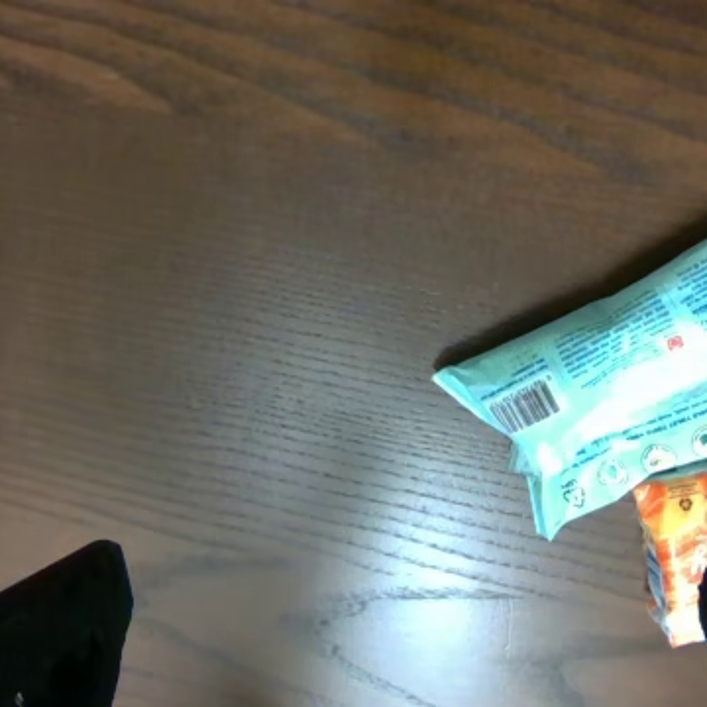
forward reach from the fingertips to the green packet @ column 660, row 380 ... 13.1 centimeters
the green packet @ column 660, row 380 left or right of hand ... right
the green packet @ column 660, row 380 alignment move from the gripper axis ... 9.1 centimeters right / 3.7 centimeters down
